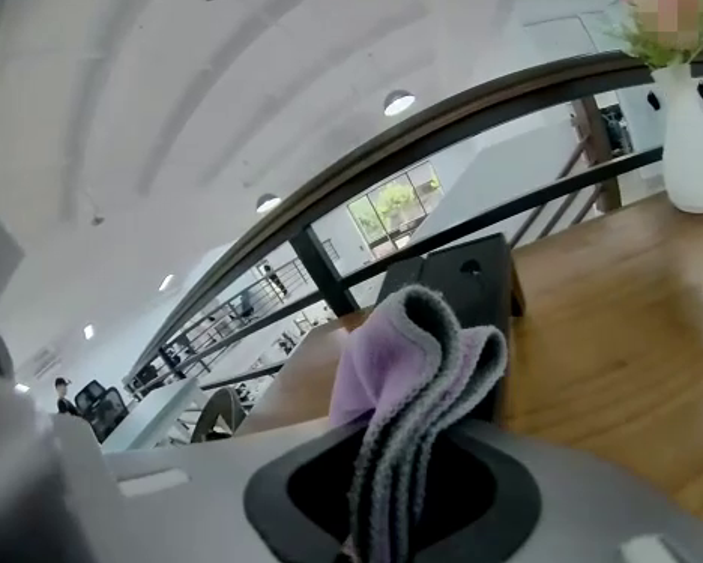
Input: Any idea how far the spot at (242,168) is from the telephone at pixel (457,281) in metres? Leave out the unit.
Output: 6.3
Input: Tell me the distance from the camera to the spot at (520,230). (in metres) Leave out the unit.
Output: 1.5
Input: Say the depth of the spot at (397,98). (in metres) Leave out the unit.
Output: 3.2
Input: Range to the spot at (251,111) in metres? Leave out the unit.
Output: 3.8
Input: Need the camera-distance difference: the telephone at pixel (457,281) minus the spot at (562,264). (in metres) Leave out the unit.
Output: -0.1
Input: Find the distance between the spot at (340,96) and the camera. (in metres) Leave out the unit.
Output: 4.2
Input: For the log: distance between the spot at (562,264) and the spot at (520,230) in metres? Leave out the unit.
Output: 1.7
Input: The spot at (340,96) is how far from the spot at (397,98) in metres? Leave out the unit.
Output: 1.7
